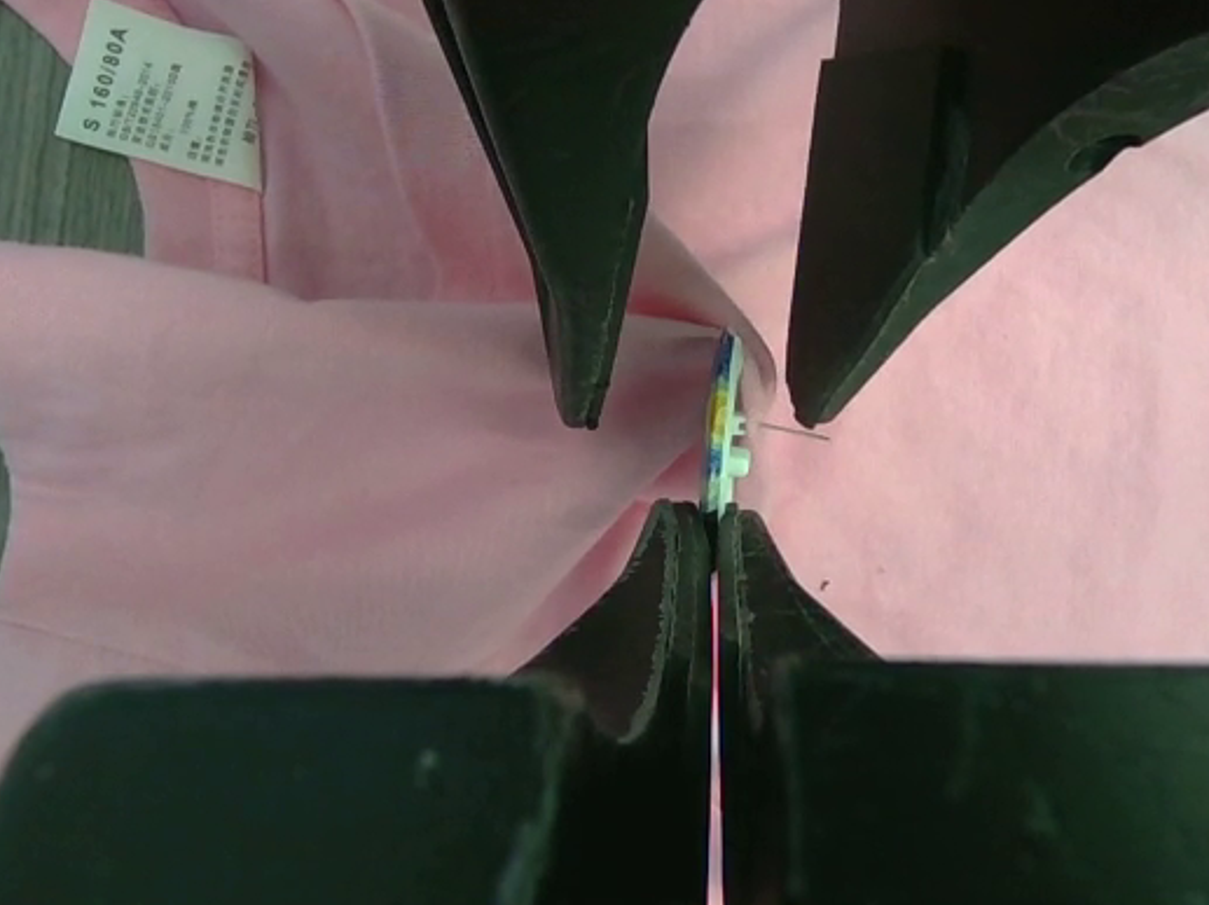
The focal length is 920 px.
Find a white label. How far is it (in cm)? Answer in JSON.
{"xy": [160, 94], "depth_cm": 20.3}
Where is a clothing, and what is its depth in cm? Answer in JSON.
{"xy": [1175, 440], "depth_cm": 26.4}
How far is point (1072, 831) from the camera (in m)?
0.031
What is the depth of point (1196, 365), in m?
0.269
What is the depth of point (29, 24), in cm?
19.9
